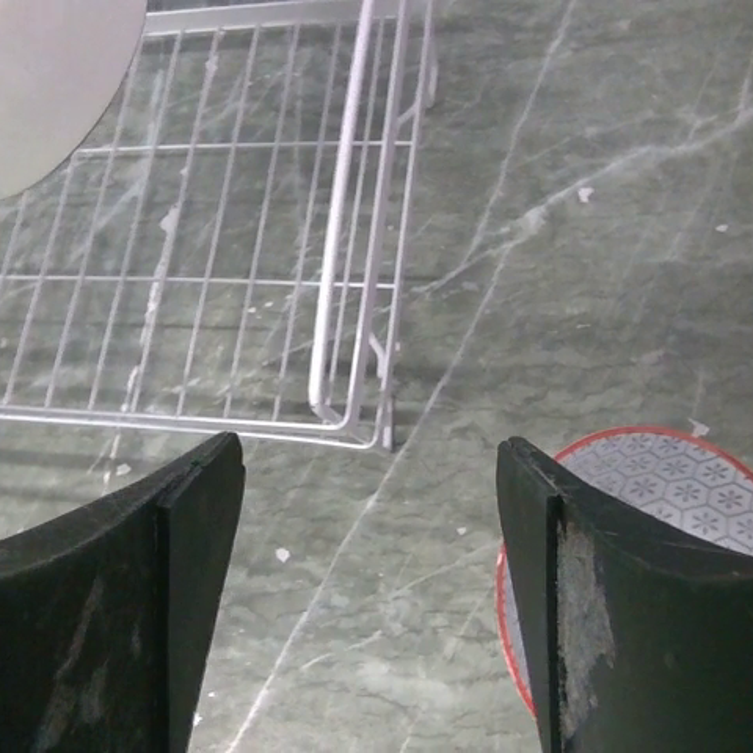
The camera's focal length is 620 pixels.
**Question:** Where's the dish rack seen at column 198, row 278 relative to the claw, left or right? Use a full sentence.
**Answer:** Aligning the TCP with the dish rack requires a shift to the left.

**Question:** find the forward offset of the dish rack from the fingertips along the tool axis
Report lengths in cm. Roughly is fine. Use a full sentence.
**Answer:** Moving straight along its axis, the tool tip reaches the level of the dish rack after 21 cm.

